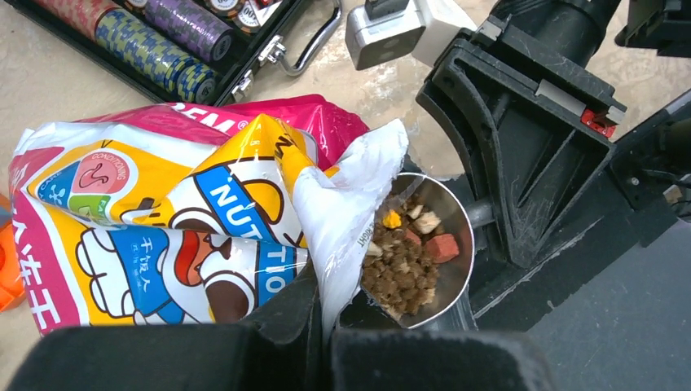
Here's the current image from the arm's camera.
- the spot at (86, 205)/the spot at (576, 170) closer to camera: The spot at (86, 205)
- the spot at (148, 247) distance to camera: 5.7 inches
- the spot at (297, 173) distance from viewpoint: 4.5 inches
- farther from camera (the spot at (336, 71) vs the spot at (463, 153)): The spot at (336, 71)
